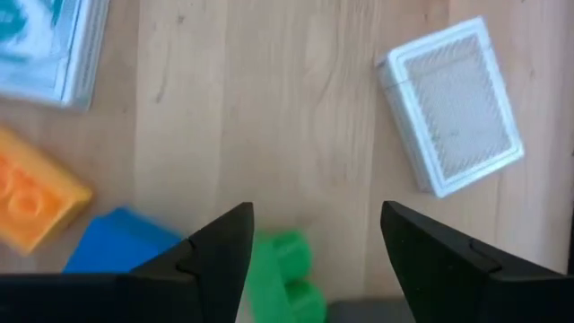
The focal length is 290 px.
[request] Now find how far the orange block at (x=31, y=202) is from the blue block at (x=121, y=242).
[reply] Estimated: 5 cm.
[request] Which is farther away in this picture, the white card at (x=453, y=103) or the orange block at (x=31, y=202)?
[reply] The white card, I'd say.
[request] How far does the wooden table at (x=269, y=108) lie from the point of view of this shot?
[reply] Roughly 17 cm.
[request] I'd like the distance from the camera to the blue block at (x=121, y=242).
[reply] Roughly 13 cm from the viewpoint.
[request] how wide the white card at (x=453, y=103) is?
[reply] It measures about 7 cm.
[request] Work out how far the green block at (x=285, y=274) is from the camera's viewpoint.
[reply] Its depth is about 15 cm.
